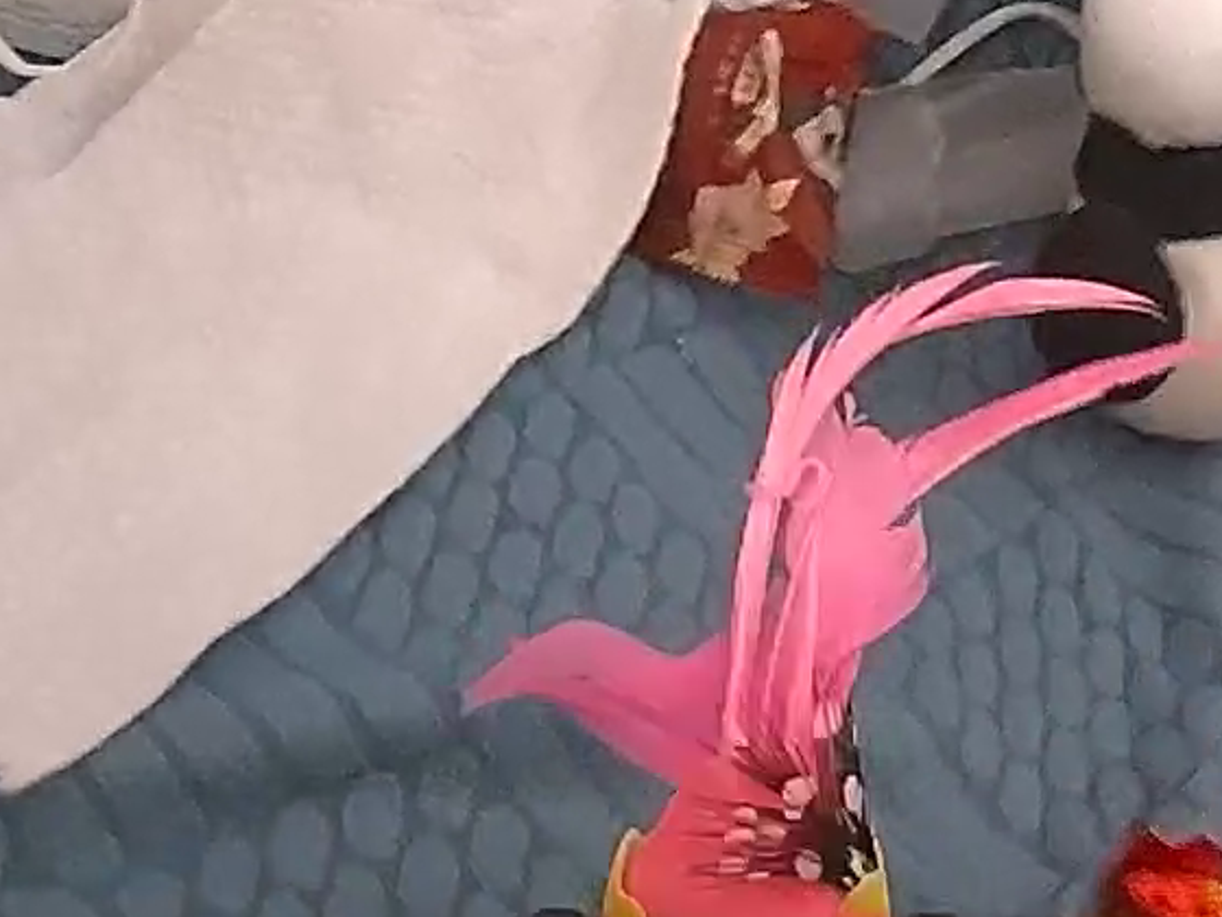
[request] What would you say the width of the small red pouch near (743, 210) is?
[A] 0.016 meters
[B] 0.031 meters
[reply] B
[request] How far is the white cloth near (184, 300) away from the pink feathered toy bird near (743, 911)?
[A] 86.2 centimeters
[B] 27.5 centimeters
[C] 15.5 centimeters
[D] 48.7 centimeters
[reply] C
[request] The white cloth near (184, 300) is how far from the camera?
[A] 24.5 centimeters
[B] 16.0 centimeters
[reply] A
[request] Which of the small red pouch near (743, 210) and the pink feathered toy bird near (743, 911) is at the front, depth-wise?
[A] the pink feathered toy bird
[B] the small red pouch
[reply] A
